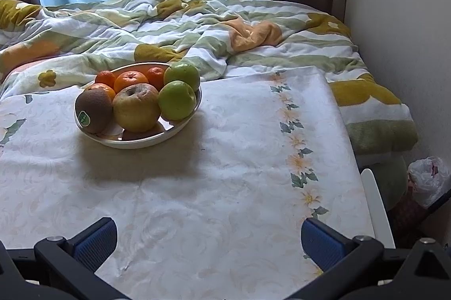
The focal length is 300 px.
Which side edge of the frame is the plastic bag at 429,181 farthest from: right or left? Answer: left
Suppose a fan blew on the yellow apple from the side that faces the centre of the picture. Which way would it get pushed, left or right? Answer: left
